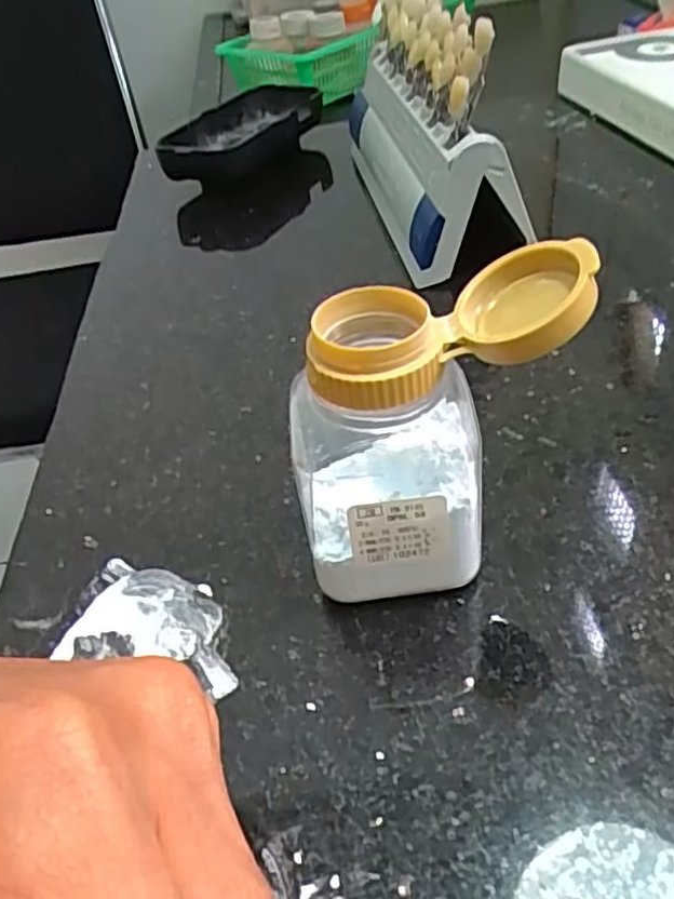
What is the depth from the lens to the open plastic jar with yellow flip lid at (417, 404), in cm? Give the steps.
Edges: (390, 284), (390, 598)
Actual size across the line of sight ≈ 7.2 cm
Size in the image = 598 - 284 = 314 px
Focal length ≈ 730 px
Depth = focal length * actual size / size in the image = 730 * 7.2 / 314 = 16.7 cm
